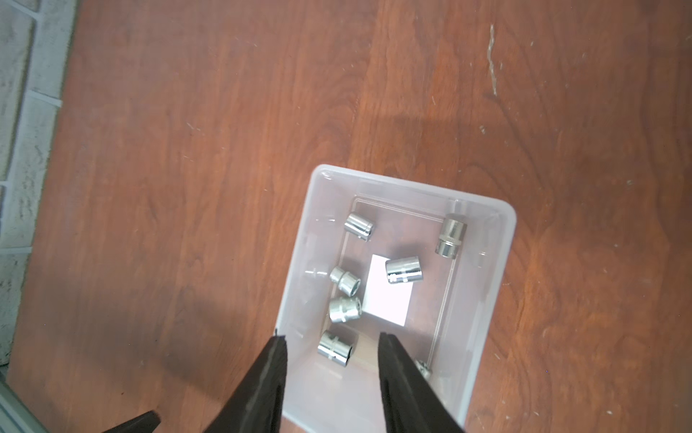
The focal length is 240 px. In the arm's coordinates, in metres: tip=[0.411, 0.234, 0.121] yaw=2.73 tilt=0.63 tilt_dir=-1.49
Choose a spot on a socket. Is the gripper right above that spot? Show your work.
Socket: at (335, 348)
Going straight down, the gripper lands at: (380, 290)
Offset right in the image ≈ -0.034 m
Offset up in the image ≈ -0.042 m
Image right, in the arm's axes = (cos(yaw), sin(yaw)) = (cos(2.73), sin(2.73)) = (-0.916, 0.400)
Image up, in the arm's axes = (-sin(yaw), cos(yaw)) = (-0.400, -0.916)
Move = offset right * image right + offset up * image up = -0.034 * (-0.916, 0.400) + (-0.042) * (-0.400, -0.916) = (0.048, 0.025) m
Goal = tip + move = (0.411, 0.234) + (0.048, 0.025) = (0.459, 0.259) m
Length of the move = sqrt(0.048^2 + 0.025^2) = 0.054 m
Lined up (within 0.02 m)? 0.054 >= 0.02, so no
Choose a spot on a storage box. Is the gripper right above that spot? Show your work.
Storage box: at (503, 240)
Going straight down, the gripper lands at: (380, 290)
Offset right in the image ≈ 0.071 m
Offset up in the image ≈ 0.041 m
Image right, in the arm's axes = (cos(yaw), sin(yaw)) = (cos(2.73), sin(2.73)) = (-0.916, 0.400)
Image up, in the arm's axes = (-sin(yaw), cos(yaw)) = (-0.400, -0.916)
Move = offset right * image right + offset up * image up = 0.071 * (-0.916, 0.400) + 0.041 * (-0.400, -0.916) = (-0.081, -0.009) m
Goal = tip + move = (0.411, 0.234) + (-0.081, -0.009) = (0.330, 0.225) m
Length of the move = sqrt((-0.081)^2 + (-0.009)^2) = 0.081 m
Lined up (within 0.02 m)? 0.081 >= 0.02, so no
